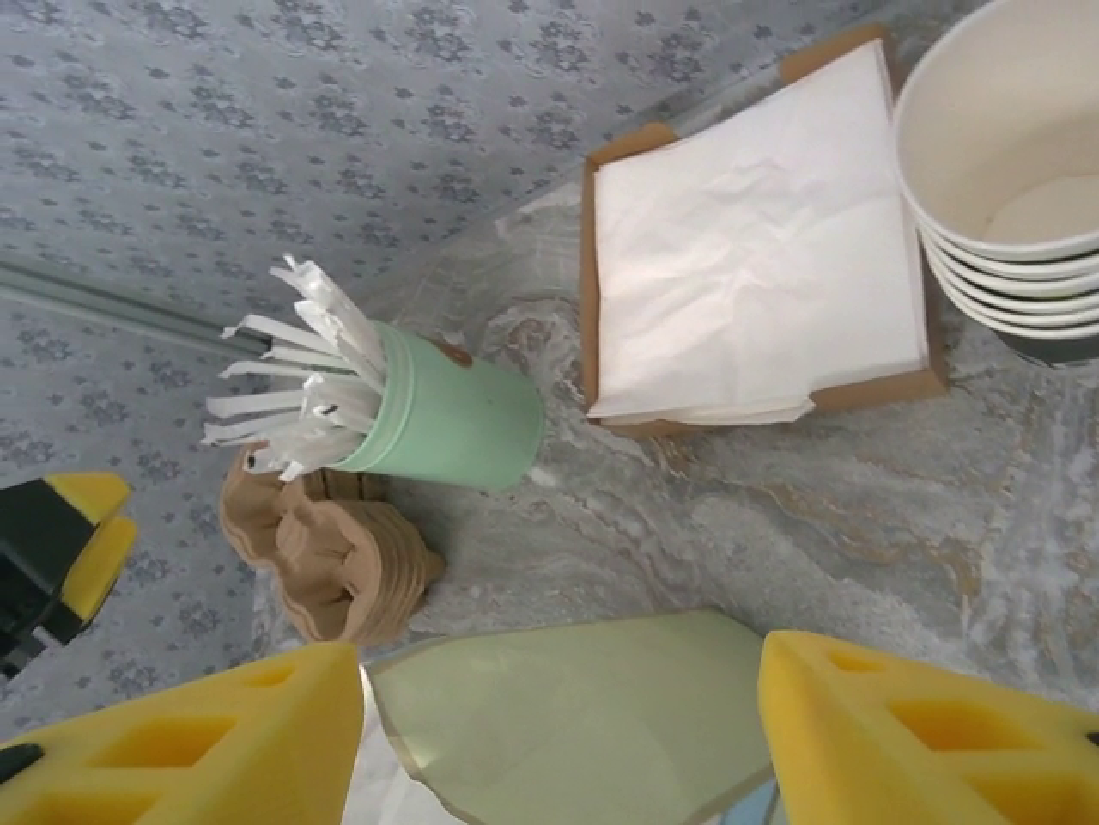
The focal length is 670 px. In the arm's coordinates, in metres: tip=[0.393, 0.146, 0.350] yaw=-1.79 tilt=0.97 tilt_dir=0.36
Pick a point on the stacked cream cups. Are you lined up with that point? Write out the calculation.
Stacked cream cups: at (1013, 191)
Where the gripper would land if lowered straight down: (970, 636)
Error right in the image ≈ 0.065 m
Error up in the image ≈ 0.177 m
Image right, in the arm's axes = (cos(yaw), sin(yaw)) = (cos(-1.79), sin(-1.79)) = (-0.217, -0.976)
Image up, in the arm's axes = (-sin(yaw), cos(yaw)) = (0.976, -0.217)
Move = error right × image right + error up × image up = 0.065 × (-0.217, -0.976) + 0.177 × (0.976, -0.217) = (0.159, -0.102) m
Goal = tip + move = (0.393, 0.146) + (0.159, -0.102) = (0.552, 0.044) m
Distance to move = √(0.159² + (-0.102)²) = 0.189 m
Lined up (within 0.02 m)? 0.189 ≥ 0.02, so no
